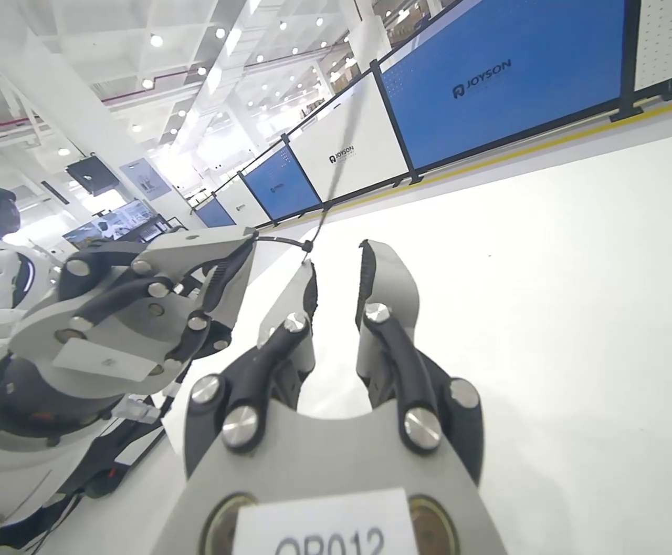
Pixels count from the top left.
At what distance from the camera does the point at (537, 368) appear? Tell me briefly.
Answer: Maybe 7.0 inches.
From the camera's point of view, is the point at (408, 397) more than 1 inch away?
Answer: Yep
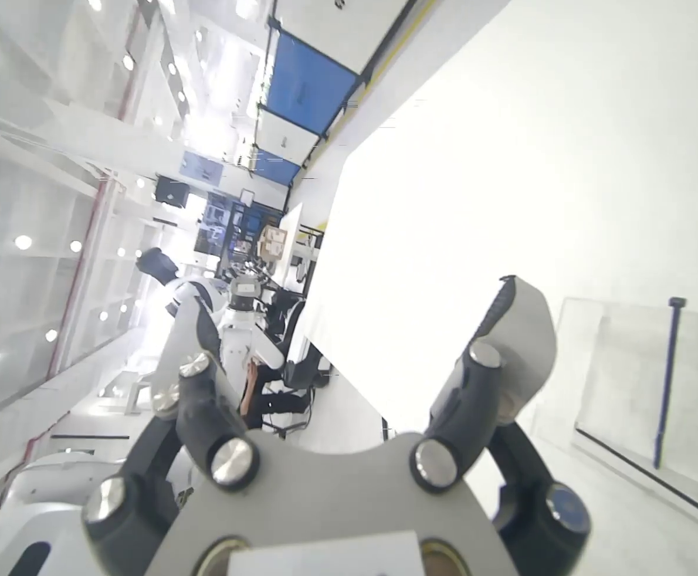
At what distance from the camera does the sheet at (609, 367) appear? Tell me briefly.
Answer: Maybe 7.1 inches.
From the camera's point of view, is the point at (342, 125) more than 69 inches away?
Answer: Yep
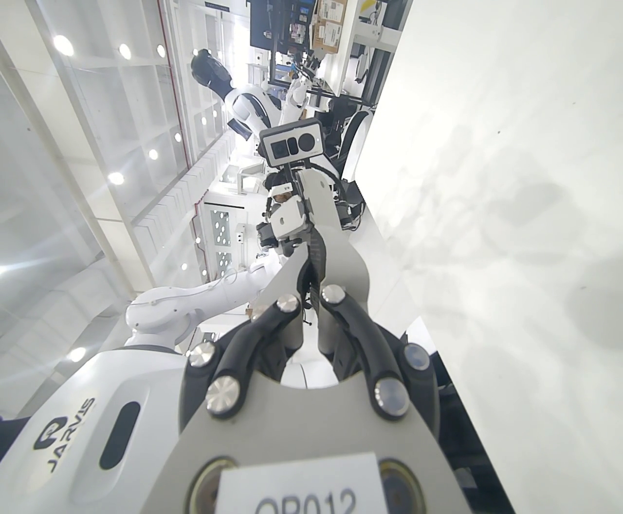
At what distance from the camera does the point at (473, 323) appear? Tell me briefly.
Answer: Maybe 7.8 inches.
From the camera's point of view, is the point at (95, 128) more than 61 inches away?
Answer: Yep
